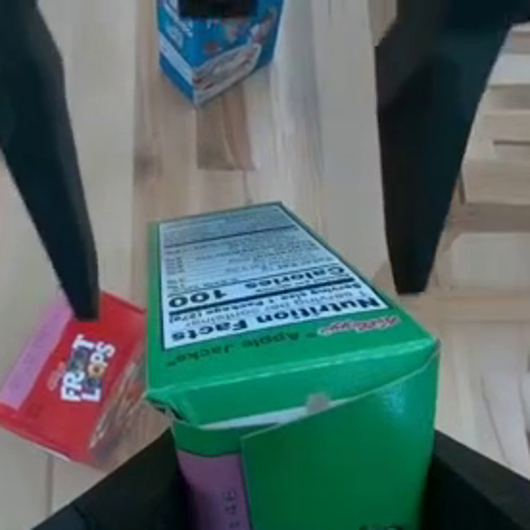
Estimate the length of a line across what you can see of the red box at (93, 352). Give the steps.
Real size ≈ 7.0 cm
Opposite edges: (42, 445), (122, 300)
Size in pixels = √((122 - 42)² + (445 - 300)²) = 166 px
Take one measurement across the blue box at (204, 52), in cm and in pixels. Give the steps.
Real size ≈ 8.0 cm
Opposite edges: (160, 52), (273, 52)
Size in pixels = 273 - 160 = 113 px
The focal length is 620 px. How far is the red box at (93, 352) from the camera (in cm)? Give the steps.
Depth = focal length · real size / size in pixels = 620 · 7.0 / 166 = 26.1 cm
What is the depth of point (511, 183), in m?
0.253
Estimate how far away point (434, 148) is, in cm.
14.2
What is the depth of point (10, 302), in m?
0.394
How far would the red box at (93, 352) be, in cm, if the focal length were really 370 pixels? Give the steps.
Depth = focal length · real size / size in pixels = 370 · 7.0 / 166 = 15.6 cm
